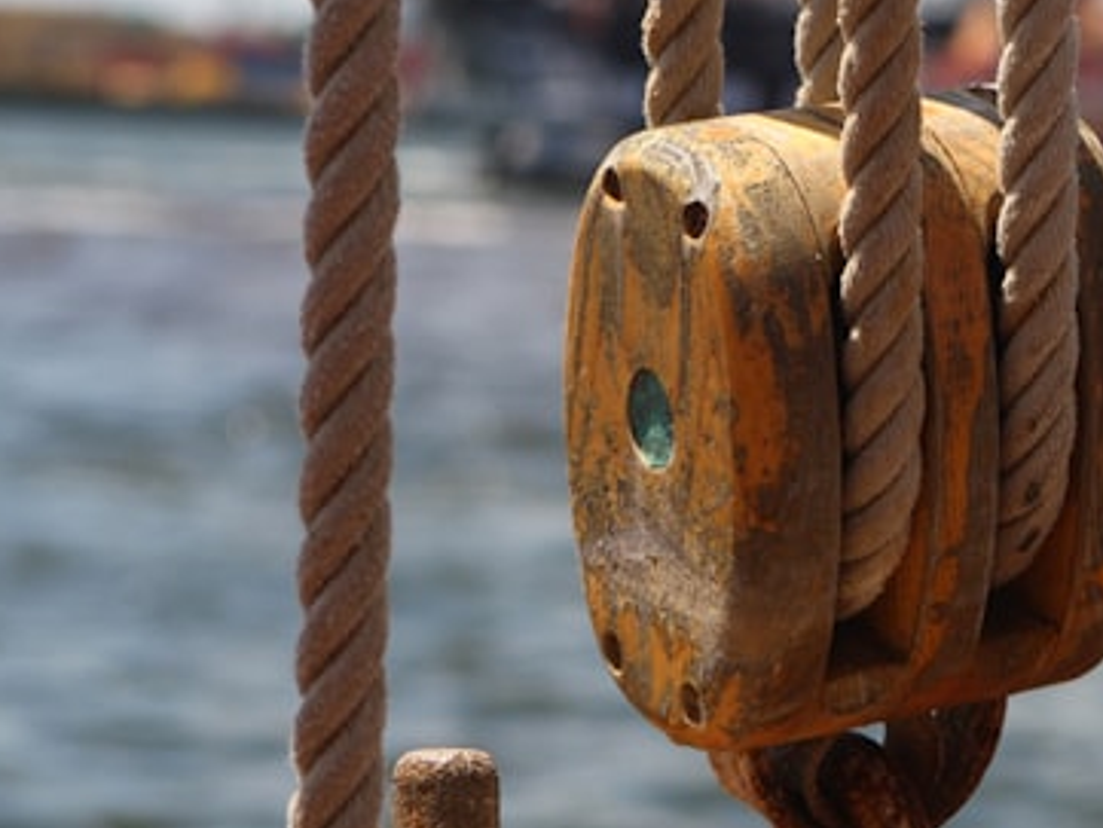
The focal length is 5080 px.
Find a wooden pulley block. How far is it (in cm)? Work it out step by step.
Pixel: (777, 459)
Opposite edges: (698, 123), (942, 704)
Apparent size = √((942 − 698)² + (704 − 123)²) = 630 px
Real size ≈ 16.2 cm
Distance = focal length × real size ÷ apparent size = 5080 × 16.2 ÷ 630 = 130.6 cm
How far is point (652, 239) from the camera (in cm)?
130.4
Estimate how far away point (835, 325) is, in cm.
128.8
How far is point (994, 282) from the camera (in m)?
1.31
